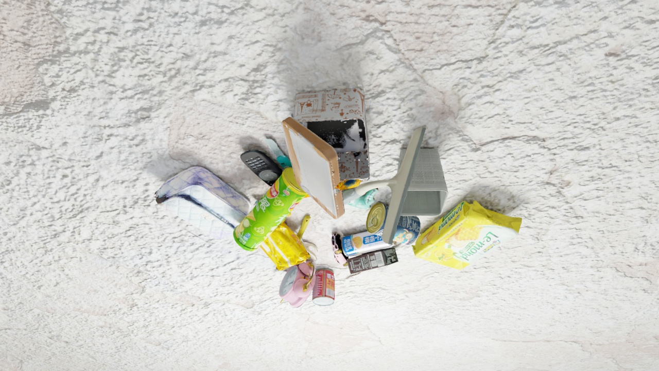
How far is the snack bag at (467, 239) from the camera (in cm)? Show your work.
Edges: (413, 249), (521, 218)
Physical size ≈ 27.9 cm
Size in the image = √((521 - 413)² + (249 - 218)²) = 112 px
Focal length ≈ 470 px
Distance from the camera = focal length · physical size / size in the image = 470 · 27.9 / 112 = 117.1 cm
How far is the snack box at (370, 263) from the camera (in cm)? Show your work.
Edges: (348, 267), (396, 253)
Physical size ≈ 13.3 cm
Size in the image = √((396 - 348)² + (267 - 253)²) = 50 px
Distance from the camera = focal length · physical size / size in the image = 470 · 13.3 / 50 = 125.0 cm
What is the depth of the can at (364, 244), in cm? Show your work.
Edges: (345, 255), (392, 244)
Physical size ≈ 12.6 cm
Size in the image = √((392 - 345)² + (255 - 244)²) = 48 px
Distance from the camera = focal length · physical size / size in the image = 470 · 12.6 / 48 = 123.4 cm
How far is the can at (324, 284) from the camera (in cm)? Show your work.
Edges: (324, 267), (323, 305)
Physical size ≈ 11.2 cm
Size in the image = √((324 - 323)² + (305 - 267)²) = 38 px
Distance from the camera = focal length · physical size / size in the image = 470 · 11.2 / 38 = 138.5 cm
